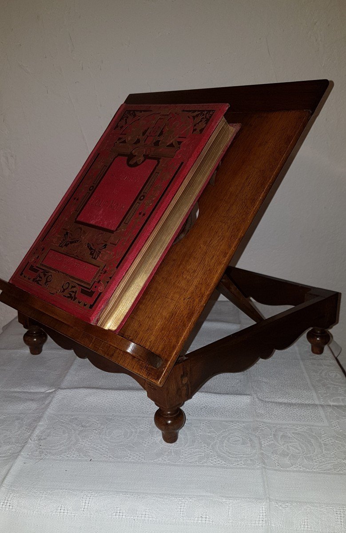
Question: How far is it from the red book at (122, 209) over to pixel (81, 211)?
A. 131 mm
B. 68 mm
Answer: B

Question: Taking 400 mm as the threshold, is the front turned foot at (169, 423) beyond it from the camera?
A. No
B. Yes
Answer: B

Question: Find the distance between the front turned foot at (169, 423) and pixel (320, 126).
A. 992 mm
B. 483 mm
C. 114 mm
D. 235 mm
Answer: B

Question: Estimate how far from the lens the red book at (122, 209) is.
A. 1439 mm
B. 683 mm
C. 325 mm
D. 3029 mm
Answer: B

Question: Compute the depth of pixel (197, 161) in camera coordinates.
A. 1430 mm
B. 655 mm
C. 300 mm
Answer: B

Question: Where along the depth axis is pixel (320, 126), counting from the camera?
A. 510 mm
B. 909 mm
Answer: B

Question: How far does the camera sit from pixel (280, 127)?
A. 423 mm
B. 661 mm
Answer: B

